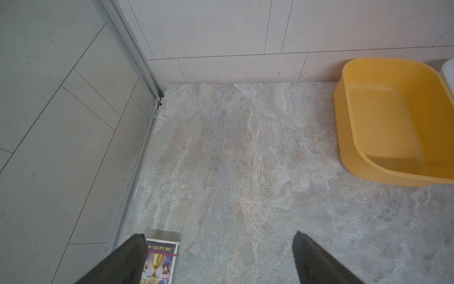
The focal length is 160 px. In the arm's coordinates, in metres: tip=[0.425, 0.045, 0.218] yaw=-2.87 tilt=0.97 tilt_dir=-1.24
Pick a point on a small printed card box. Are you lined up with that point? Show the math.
Small printed card box: at (161, 260)
Spot straight below the gripper: (232, 239)
Offset right in the picture ≈ -0.115 m
Offset up in the picture ≈ -0.027 m
Picture right, in the arm's axes = (cos(yaw), sin(yaw)) = (cos(-2.87), sin(-2.87)) = (-0.963, -0.268)
Picture up, in the arm's axes = (-sin(yaw), cos(yaw)) = (0.268, -0.963)
Move = offset right × picture right + offset up × picture up = -0.115 × (-0.963, -0.268) + (-0.027) × (0.268, -0.963) = (0.104, 0.057) m
New position = tip + move = (0.425, 0.045) + (0.104, 0.057) = (0.529, 0.102) m
Length of the move = √(0.104² + 0.057²) = 0.119 m
Lined up (within 0.02 m)? 0.119 ≥ 0.02, so no
